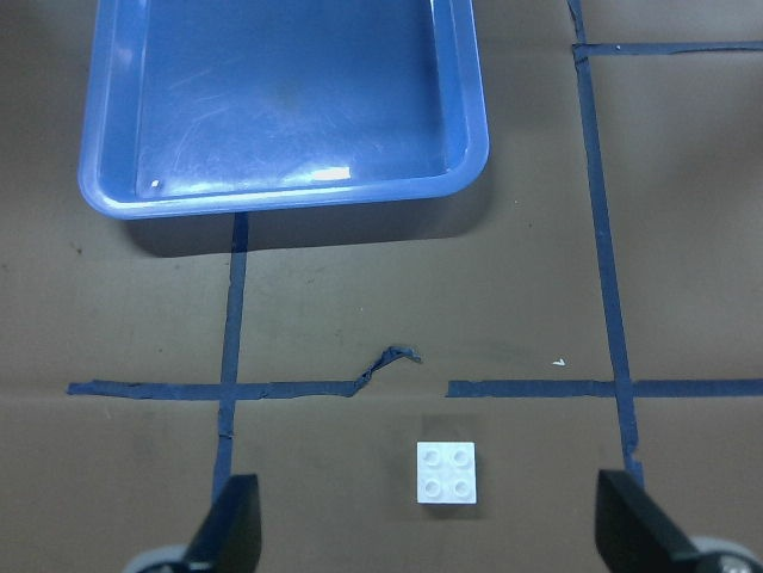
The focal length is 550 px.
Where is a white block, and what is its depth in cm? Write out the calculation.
Location: (446, 466)
Edge pixels: (447, 442), (447, 503)
Span in pixels = 503 - 442 = 61 px
Real span ≈ 3.2 cm
Depth = focal length * real span / span in pixels = 550 * 3.2 / 61 = 28.9 cm
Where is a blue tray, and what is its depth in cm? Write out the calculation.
Location: (231, 104)
Edge pixels: (86, 109), (483, 109)
Span in pixels = 483 - 86 = 397 px
Real span ≈ 26.2 cm
Depth = focal length * real span / span in pixels = 550 * 26.2 / 397 = 36.3 cm
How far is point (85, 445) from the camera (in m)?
0.334
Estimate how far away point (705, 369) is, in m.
0.331
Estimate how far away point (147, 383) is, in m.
0.344
